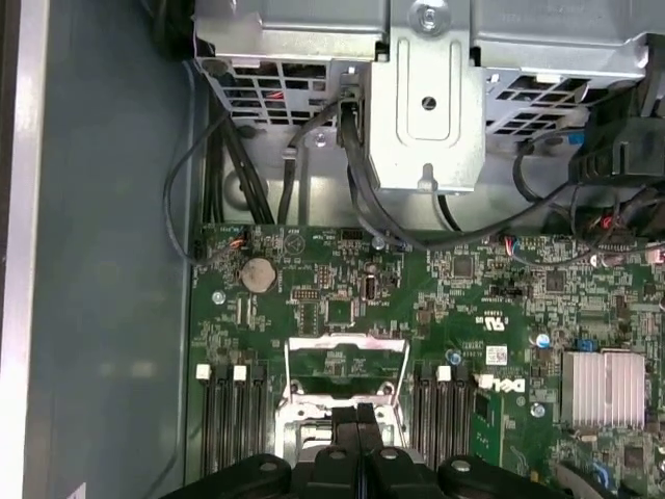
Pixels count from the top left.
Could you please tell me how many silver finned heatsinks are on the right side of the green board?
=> Just one
What is the direct line distance between the spot located at x=344, y=342 and the spot at x=309, y=313? Report lengths in cm. Spell it out.
=> Three centimetres.
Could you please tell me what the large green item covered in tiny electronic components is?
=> It is a computer motherboard.
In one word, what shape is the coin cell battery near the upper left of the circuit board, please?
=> Round
Which of these two is further from the camera: the spot located at x=344, y=342, the spot at x=357, y=139?
=> The spot located at x=344, y=342.
